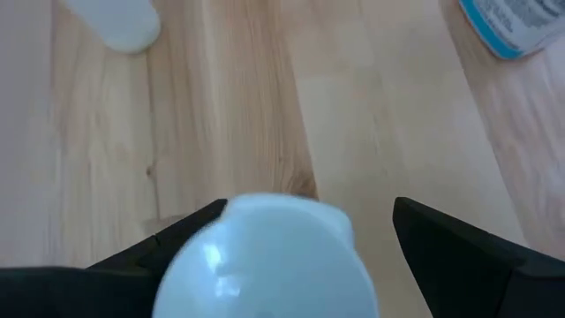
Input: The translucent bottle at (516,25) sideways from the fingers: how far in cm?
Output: Right by 9.7 cm.
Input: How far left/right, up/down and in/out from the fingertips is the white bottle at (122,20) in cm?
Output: Left by 8.6 cm, up by 7.2 cm, forward by 4.9 cm.
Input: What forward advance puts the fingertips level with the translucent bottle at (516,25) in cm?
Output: 4.9 cm.
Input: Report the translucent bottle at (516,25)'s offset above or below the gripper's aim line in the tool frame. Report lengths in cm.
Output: Up by 7.0 cm.
